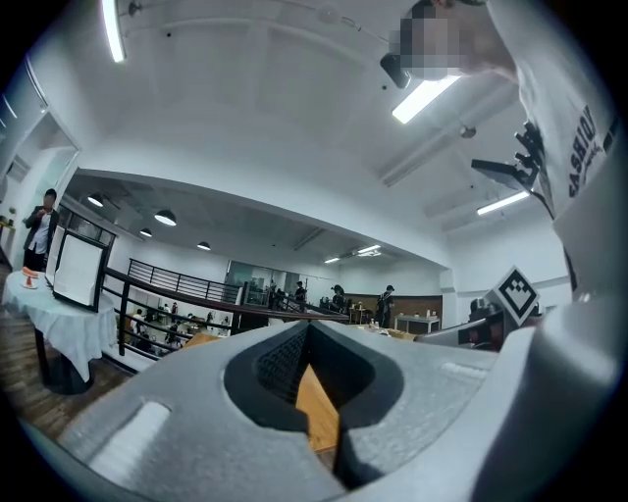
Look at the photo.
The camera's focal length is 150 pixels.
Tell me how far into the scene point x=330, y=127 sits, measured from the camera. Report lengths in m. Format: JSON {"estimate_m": 2.068}
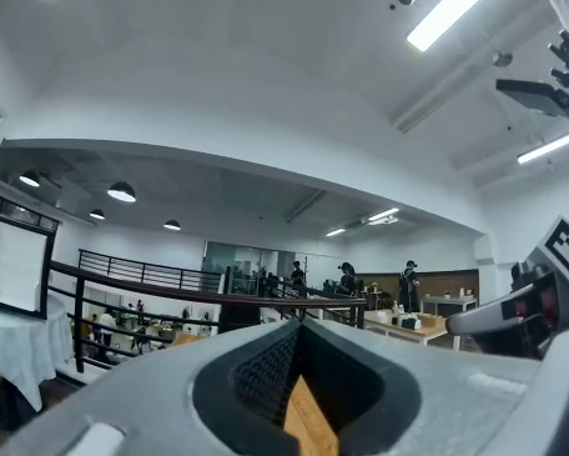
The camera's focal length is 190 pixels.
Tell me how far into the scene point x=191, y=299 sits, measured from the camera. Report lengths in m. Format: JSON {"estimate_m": 1.365}
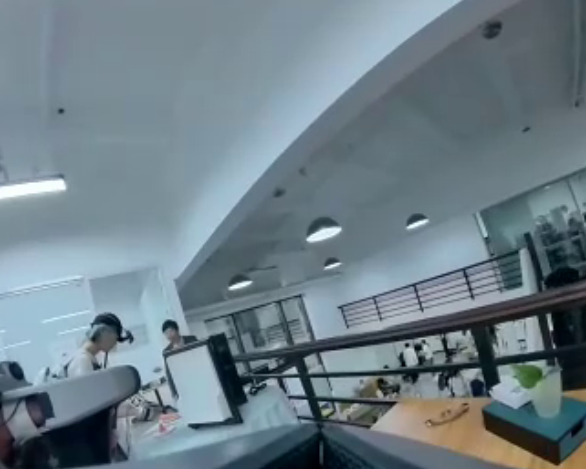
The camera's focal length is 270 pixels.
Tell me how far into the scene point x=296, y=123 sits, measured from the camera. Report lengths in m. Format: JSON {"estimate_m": 1.644}
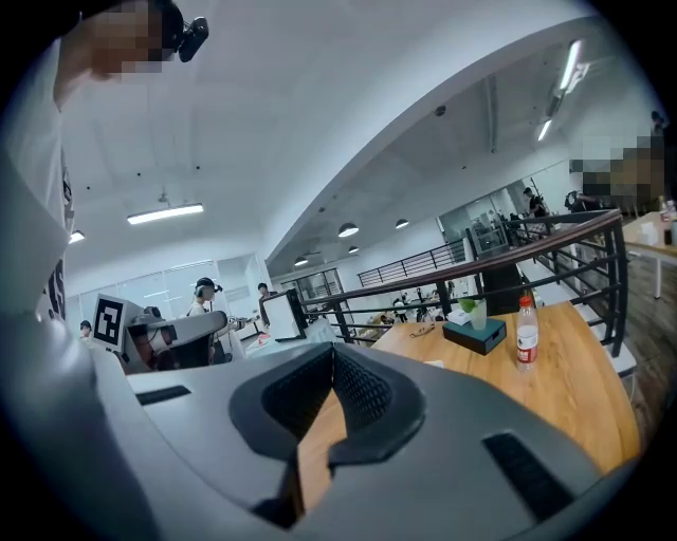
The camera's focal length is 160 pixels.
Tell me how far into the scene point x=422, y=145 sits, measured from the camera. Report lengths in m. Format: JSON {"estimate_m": 3.166}
